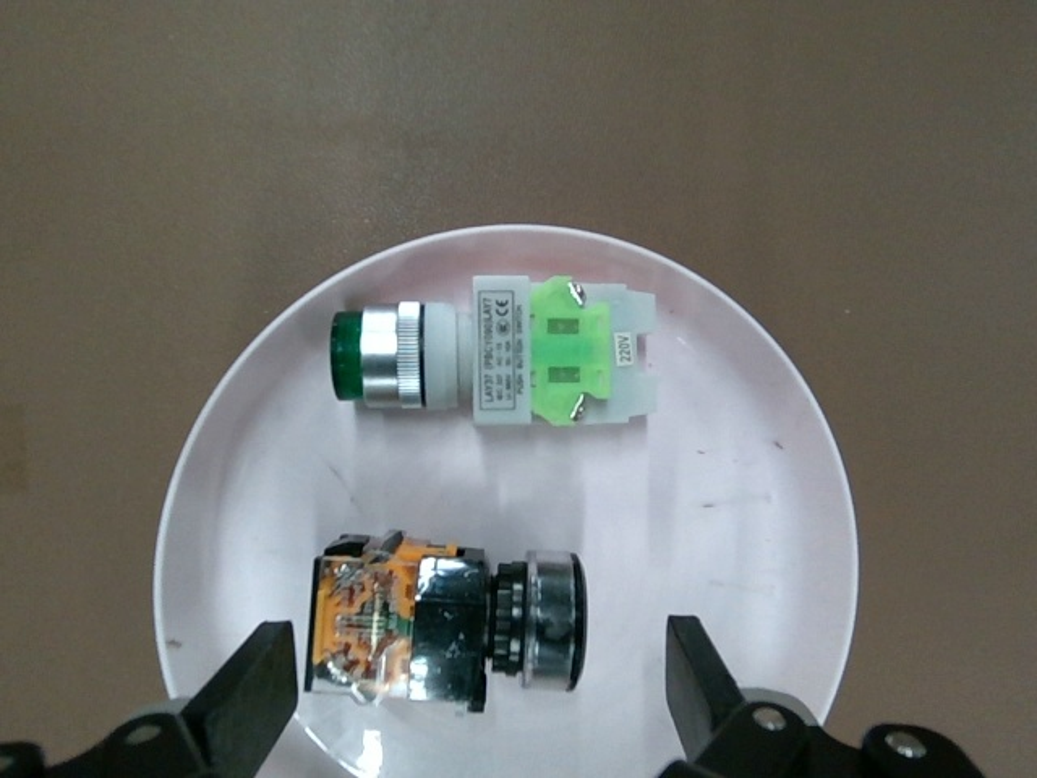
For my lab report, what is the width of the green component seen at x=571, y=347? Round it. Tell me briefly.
For the green component seen at x=571, y=347, the width is 2 cm.
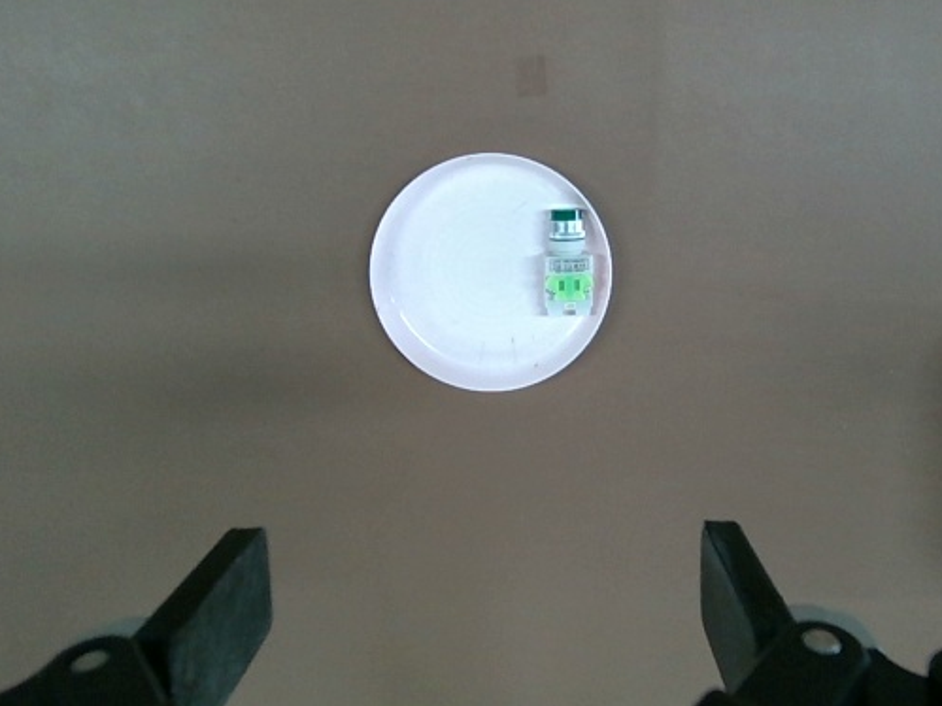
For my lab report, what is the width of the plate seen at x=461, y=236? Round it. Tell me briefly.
For the plate seen at x=461, y=236, the width is 19 cm.
